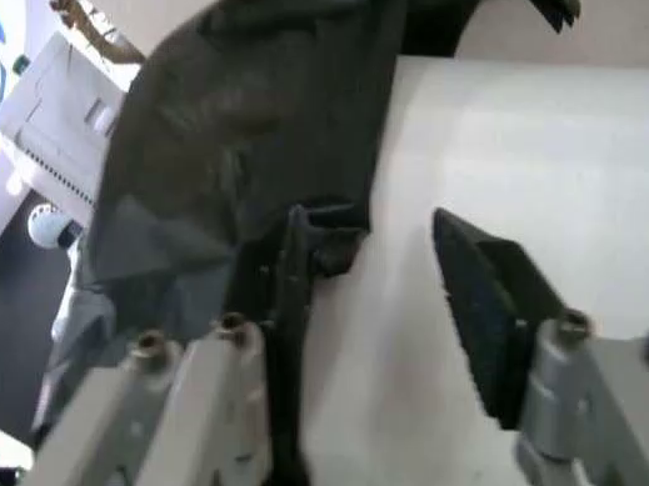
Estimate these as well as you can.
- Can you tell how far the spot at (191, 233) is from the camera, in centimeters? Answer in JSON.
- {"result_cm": 15.5}
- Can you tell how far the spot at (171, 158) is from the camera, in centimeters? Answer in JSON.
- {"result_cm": 16.8}
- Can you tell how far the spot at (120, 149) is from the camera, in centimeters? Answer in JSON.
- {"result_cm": 16.9}
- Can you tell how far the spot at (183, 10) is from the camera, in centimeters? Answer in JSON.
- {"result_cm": 59.0}
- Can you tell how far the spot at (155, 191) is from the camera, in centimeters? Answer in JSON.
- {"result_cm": 16.1}
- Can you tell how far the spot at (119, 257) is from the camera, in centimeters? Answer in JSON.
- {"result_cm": 15.2}
